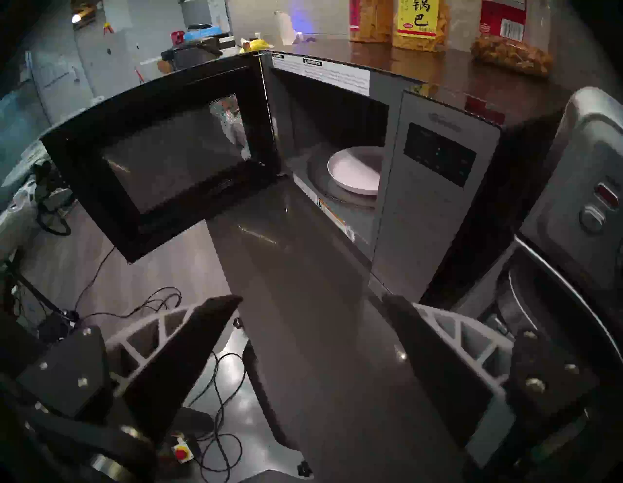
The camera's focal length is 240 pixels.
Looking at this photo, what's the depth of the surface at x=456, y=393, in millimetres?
approximately 61 millimetres
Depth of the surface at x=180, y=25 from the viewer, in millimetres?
approximately 3416 millimetres
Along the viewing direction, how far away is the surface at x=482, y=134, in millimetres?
approximately 136 millimetres
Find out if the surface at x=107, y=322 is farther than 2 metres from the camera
no
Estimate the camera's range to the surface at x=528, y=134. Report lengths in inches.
approximately 5.3 inches
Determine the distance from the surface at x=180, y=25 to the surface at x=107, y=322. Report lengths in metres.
approximately 4.914 metres
